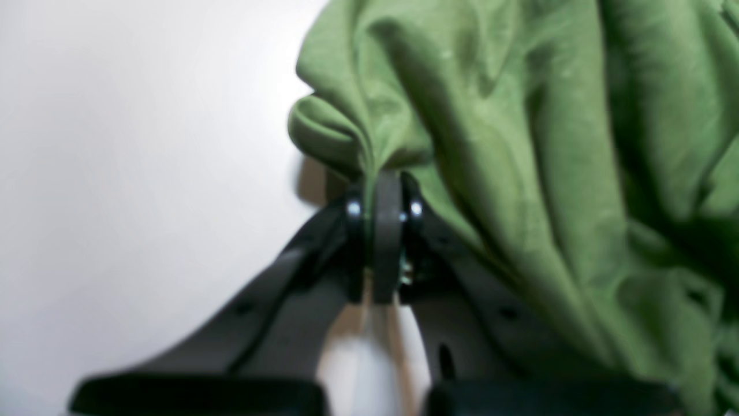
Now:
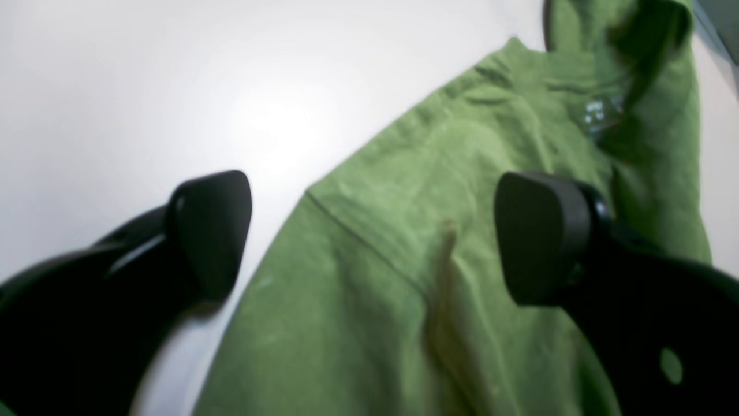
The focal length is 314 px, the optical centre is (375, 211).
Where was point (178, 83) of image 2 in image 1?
out of view
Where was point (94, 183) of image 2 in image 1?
[182, 41]
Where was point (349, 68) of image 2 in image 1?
out of view
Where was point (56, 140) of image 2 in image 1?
[153, 17]
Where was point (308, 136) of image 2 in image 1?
out of view
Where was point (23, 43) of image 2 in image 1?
out of view
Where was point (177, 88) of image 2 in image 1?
out of view
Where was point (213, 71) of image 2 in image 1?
out of view
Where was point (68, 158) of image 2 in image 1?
[163, 28]
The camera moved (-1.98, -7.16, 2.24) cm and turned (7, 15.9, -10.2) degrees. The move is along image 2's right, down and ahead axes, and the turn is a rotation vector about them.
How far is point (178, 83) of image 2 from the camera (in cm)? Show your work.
In image 1: out of view, so can't triangulate
Depth by eye ≈ 11.9 cm
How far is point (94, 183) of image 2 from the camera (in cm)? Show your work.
In image 1: (182, 41)
Lens distortion: small
With the camera's turn undone = (182, 41) rotated by (-7, -15.9, 10.2) degrees = (95, 13)
Shift in y = 13 - 183 = -170 px
Pixels from centre = 13 - 211 = -198 px
Depth = (focal length * move down - pixels from centre * move ahead) / shift = (314 * (-7.16) - (-198) * 2.24) / (-170) = (-2248.24 - (-443.52)) / (-170) = -1804.72 / (-170) = 10.6 cm
